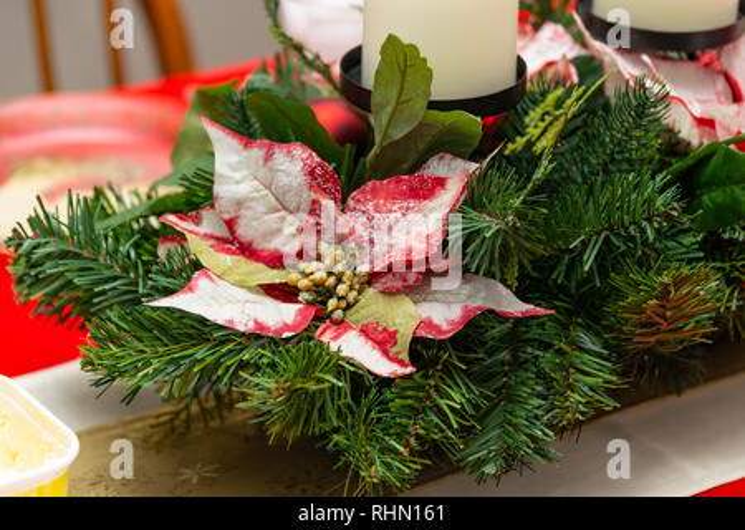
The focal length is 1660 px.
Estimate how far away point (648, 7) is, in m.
0.917
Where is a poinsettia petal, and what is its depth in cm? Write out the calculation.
Location: (239, 307)
Opposite edges: (149, 303), (310, 322)
Size in the image = √((310 − 149)² + (322 − 303)²) = 162 px
True size ≈ 7.9 cm
Depth = focal length × true size ÷ size in the image = 1660 × 7.9 ÷ 162 = 81.0 cm
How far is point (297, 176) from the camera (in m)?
0.845
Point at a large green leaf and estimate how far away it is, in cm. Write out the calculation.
Location: (399, 91)
Opposite edges: (389, 143), (406, 45)
Size in the image = √((406 − 389)² + (143 − 45)²) = 99 px
True size ≈ 4.9 cm
Depth = focal length × true size ÷ size in the image = 1660 × 4.9 ÷ 99 = 82.2 cm
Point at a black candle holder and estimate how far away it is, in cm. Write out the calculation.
Location: (436, 105)
Opposite edges: (341, 81), (520, 100)
Size in the image = √((520 − 341)² + (100 − 81)²) = 180 px
True size ≈ 9.3 cm
Depth = focal length × true size ÷ size in the image = 1660 × 9.3 ÷ 180 = 85.8 cm
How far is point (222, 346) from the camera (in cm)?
81.6
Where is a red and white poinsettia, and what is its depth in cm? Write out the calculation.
Location: (343, 262)
Opposite edges: (168, 216), (548, 312)
Size in the image = √((548 − 168)² + (312 − 216)²) = 392 px
True size ≈ 19.7 cm
Depth = focal length × true size ÷ size in the image = 1660 × 19.7 ÷ 392 = 83.4 cm
